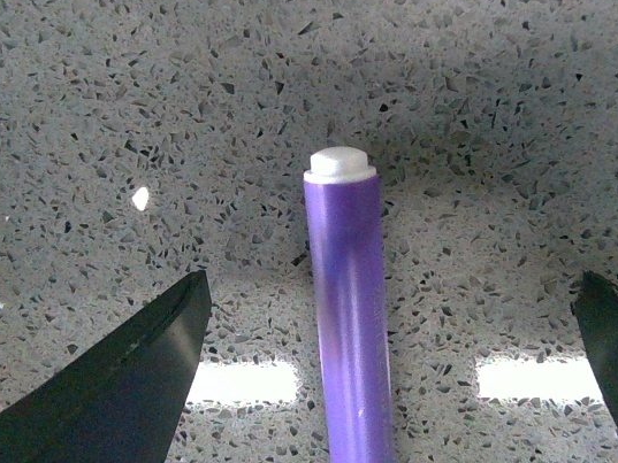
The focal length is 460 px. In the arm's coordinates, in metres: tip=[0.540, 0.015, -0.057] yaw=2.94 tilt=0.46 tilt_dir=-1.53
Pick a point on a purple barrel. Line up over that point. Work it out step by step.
Purple barrel: at (349, 314)
Spot straight below the gripper: (386, 290)
Offset right in the picture ≈ -0.008 m
Offset up in the picture ≈ -0.004 m
Picture right, in the arm's axes = (cos(yaw), sin(yaw)) = (cos(2.94), sin(2.94)) = (-0.980, 0.200)
Picture up, in the arm's axes = (-sin(yaw), cos(yaw)) = (-0.200, -0.980)
Move = offset right × picture right + offset up × picture up = -0.008 × (-0.980, 0.200) + (-0.004) × (-0.200, -0.980) = (0.009, 0.002) m
New position = tip + move = (0.540, 0.015) + (0.009, 0.002) = (0.549, 0.017) m
Length of the move = √(0.009² + 0.002²) = 0.009 m
Lined up already (within 0.02 m)? 0.009 < 0.02, so yes
